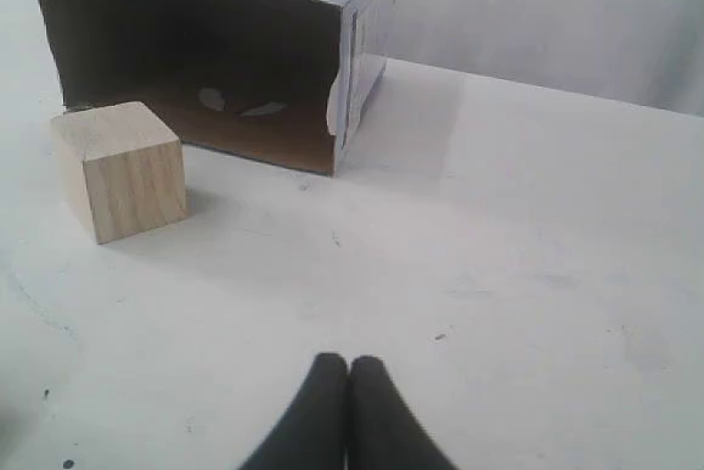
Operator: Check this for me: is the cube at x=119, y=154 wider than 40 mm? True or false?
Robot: true
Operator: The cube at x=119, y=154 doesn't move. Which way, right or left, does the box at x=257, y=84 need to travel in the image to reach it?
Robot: left
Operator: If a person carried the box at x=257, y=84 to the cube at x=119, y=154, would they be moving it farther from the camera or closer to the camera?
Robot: closer
